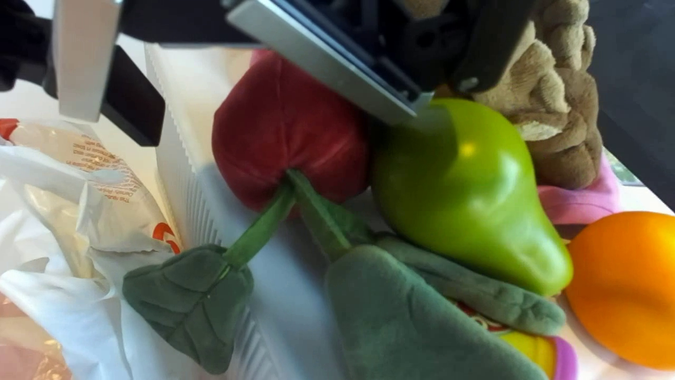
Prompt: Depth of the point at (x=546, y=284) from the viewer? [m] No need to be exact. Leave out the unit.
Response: 0.14

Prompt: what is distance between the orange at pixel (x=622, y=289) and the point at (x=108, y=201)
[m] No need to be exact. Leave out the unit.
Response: 0.28

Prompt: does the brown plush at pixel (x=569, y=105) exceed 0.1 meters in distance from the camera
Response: yep

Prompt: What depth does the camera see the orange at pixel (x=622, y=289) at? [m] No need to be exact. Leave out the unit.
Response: 0.18

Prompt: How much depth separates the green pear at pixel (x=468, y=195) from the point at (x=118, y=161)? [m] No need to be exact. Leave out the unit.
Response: 0.20

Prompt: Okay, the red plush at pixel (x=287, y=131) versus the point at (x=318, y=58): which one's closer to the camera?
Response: point at (x=318, y=58)

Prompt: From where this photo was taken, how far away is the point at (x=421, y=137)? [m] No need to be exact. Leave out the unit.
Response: 0.14

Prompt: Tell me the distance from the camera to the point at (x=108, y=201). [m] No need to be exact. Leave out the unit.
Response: 0.24

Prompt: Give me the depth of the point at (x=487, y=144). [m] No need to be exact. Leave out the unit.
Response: 0.13

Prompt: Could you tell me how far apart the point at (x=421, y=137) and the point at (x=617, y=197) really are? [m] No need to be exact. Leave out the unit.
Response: 0.17

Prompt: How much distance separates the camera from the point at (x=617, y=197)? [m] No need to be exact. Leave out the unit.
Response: 0.23

